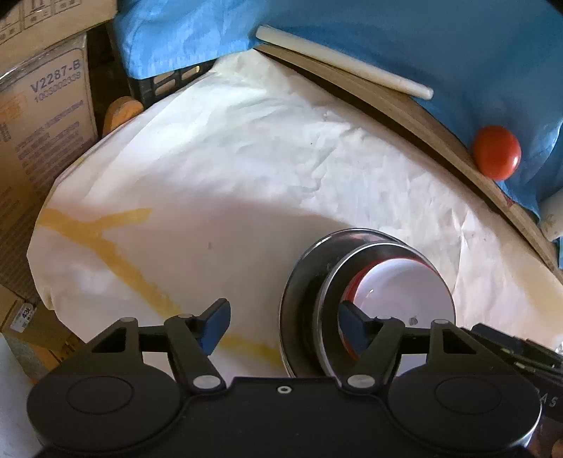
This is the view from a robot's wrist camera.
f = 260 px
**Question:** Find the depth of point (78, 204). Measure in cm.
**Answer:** It's roughly 16.9 centimeters from the lens.

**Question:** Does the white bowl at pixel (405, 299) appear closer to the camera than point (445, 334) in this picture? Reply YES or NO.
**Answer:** NO

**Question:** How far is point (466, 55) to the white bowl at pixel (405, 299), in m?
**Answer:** Just about 0.301 meters.

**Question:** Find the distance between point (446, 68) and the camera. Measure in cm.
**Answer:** Its depth is about 22.9 centimeters.

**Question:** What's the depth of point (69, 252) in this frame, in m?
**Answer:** It's roughly 0.161 meters from the lens.

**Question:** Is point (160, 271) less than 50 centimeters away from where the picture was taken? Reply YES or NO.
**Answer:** YES

